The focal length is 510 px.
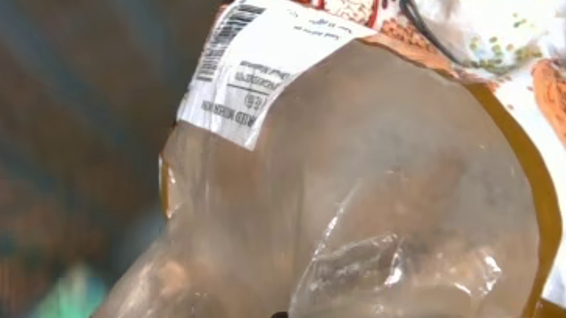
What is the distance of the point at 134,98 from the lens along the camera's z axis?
21.8cm

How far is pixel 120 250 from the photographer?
11.61 inches

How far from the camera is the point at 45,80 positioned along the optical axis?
0.183 meters

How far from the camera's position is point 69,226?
0.261 meters

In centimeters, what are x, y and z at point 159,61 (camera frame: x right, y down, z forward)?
(-5.0, -4.0, 21.0)

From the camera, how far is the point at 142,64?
206 millimetres

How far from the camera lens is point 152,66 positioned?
20.9 centimetres

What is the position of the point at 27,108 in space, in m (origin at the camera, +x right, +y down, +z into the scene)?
(-0.093, -0.018, 0.188)

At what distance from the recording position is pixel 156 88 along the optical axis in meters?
0.222

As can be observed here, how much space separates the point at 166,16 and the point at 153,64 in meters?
0.024

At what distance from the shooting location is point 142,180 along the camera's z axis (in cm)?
26.9

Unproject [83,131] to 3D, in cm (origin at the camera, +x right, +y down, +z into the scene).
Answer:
(-8.3, -1.1, 21.5)

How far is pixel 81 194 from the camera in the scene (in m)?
0.246
